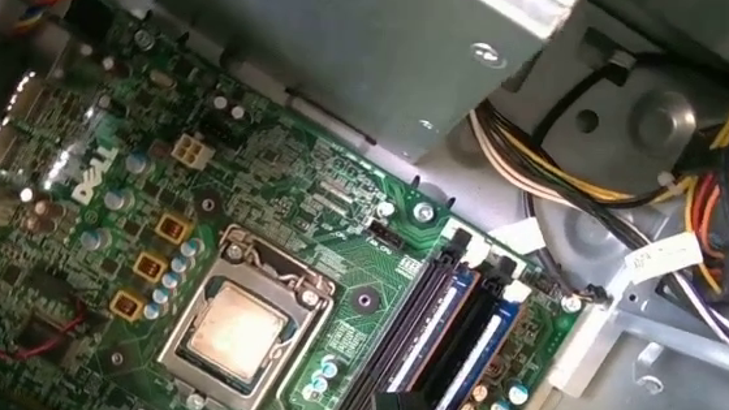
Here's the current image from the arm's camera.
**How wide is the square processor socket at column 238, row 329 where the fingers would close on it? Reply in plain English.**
I'd estimate 3.1 centimetres.

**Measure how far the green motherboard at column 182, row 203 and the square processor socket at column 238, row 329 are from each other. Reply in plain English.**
Estimated: 5.6 centimetres.

